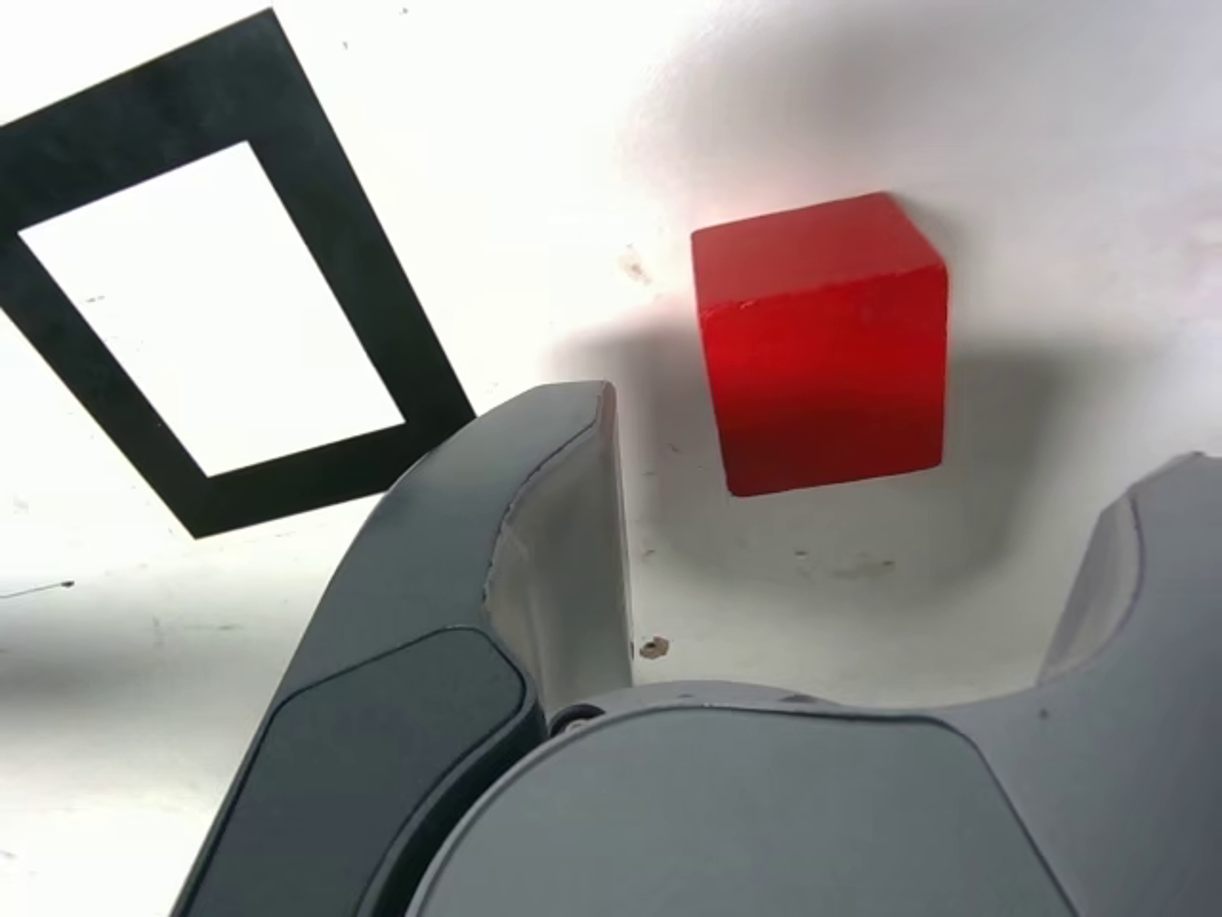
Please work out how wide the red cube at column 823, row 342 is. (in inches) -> 1.5in
